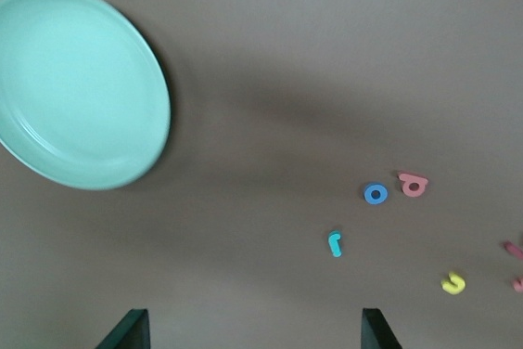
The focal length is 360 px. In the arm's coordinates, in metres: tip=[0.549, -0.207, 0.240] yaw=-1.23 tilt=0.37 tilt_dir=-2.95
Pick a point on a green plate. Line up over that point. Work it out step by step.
Green plate: at (75, 95)
Spot straight below the gripper: (281, 137)
Gap right in the picture: about -0.214 m
Gap up in the picture: about 0.047 m
Picture right, in the arm's axes = (cos(yaw), sin(yaw)) = (cos(-1.23), sin(-1.23)) = (0.334, -0.942)
Picture up, in the arm's axes = (-sin(yaw), cos(yaw)) = (0.942, 0.334)
Move = gap right * picture right + gap up * picture up = -0.214 * (0.334, -0.942) + 0.047 * (0.942, 0.334) = (-0.027, 0.217) m
New position = tip + move = (0.549, -0.207) + (-0.027, 0.217) = (0.522, 0.010) m
Distance to move = sqrt((-0.027)^2 + 0.217^2) = 0.219 m
Lined up to begin with (within 0.02 m)? 0.219 >= 0.02, so no
